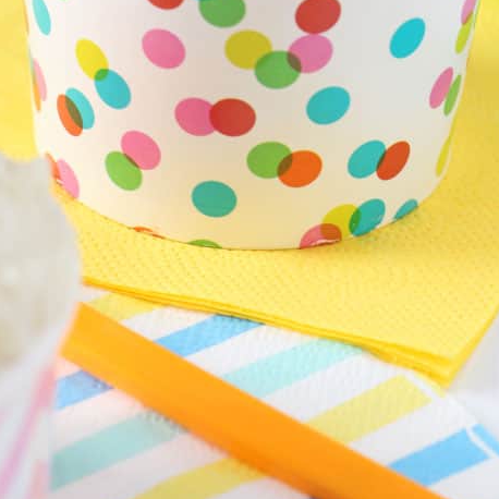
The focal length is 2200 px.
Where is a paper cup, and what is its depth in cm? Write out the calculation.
Position in the image: (245, 74)
Endpoints: (32, 61), (462, 83)
Size in pixels = √((462 - 32)² + (83 - 61)²) = 431 px
True size ≈ 7.6 cm
Distance = focal length × true size / size in pixels = 2200 × 7.6 / 431 = 38.8 cm
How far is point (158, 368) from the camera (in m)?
0.360
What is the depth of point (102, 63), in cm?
38.9
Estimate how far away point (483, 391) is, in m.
0.370
